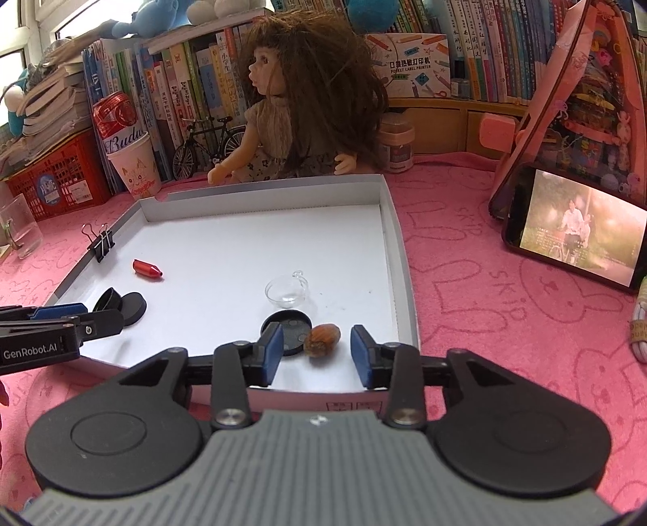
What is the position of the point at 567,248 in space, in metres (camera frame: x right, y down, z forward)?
(0.218, -0.008, 0.199)

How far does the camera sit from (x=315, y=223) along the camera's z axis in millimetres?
294

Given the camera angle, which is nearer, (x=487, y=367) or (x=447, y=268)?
(x=487, y=367)

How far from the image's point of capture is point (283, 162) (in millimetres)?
364

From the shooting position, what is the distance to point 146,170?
0.407 m

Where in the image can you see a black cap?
(289, 327)

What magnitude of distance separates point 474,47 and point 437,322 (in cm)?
39.4

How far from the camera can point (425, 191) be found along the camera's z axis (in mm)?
333

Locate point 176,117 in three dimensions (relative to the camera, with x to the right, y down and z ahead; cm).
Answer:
(-24.4, -23.9, 43.3)

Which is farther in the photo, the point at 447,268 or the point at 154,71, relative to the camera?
the point at 154,71

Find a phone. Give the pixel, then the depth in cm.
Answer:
(574,230), 19.2 cm

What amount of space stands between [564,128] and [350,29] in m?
0.234

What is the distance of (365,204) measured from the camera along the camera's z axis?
0.310 meters

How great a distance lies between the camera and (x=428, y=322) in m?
0.190

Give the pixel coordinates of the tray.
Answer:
(388, 226)

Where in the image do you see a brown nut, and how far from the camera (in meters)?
(322, 339), 0.172 meters

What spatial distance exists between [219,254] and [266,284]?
70 millimetres

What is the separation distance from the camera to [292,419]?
56 mm

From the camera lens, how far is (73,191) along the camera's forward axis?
45.5cm

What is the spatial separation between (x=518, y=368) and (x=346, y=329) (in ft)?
0.385

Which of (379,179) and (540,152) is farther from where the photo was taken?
(379,179)
